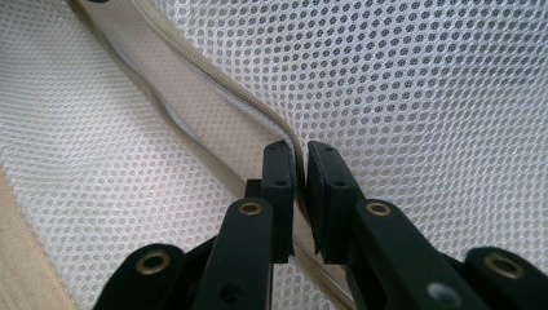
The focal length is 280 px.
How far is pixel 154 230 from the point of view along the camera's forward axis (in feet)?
0.382

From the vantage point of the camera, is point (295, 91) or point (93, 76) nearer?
point (295, 91)

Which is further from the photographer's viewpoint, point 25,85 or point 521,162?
point 25,85

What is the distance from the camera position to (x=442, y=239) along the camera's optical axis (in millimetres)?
112

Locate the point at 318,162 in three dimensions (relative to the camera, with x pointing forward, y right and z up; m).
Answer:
(0.090, 0.014, -0.002)

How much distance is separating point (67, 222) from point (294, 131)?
0.111 metres

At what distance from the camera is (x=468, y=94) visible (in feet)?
0.387

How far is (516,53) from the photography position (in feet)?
0.368

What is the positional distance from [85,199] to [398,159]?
5.68 inches

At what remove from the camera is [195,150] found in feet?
0.462

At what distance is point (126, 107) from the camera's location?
15.8 centimetres

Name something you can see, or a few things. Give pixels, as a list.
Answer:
- mesh bag (419, 83)

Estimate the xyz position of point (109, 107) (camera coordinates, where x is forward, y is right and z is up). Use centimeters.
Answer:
(15.8, -9.3, 2.7)

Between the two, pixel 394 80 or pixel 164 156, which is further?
pixel 164 156

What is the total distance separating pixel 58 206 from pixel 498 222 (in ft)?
0.618

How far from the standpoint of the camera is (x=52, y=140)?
0.149m

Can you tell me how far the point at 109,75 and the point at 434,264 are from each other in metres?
0.187

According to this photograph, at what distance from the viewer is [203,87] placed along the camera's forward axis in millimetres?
156
